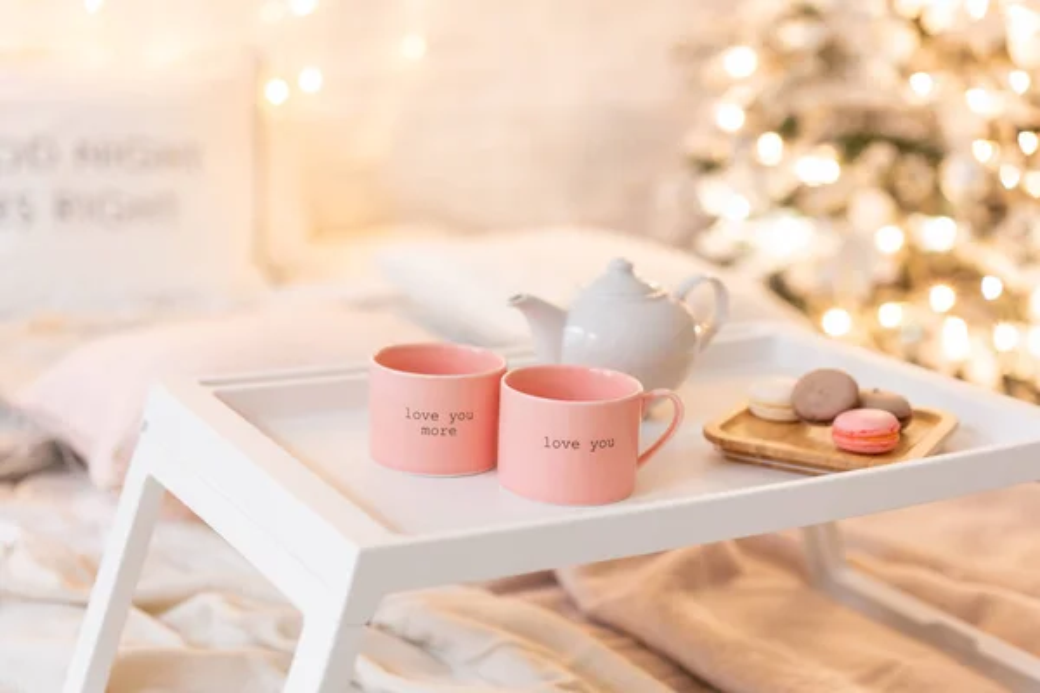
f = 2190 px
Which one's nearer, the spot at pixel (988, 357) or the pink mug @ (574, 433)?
The pink mug @ (574, 433), it seems.
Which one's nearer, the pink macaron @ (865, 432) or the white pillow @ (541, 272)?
The pink macaron, it seems.
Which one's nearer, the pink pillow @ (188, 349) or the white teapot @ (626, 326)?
The white teapot, it seems.
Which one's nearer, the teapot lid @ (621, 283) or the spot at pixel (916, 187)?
The teapot lid @ (621, 283), it seems.
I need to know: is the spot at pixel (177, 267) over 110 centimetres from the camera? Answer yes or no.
Yes
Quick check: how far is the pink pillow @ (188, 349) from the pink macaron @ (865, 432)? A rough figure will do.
Around 76 centimetres, point to point.
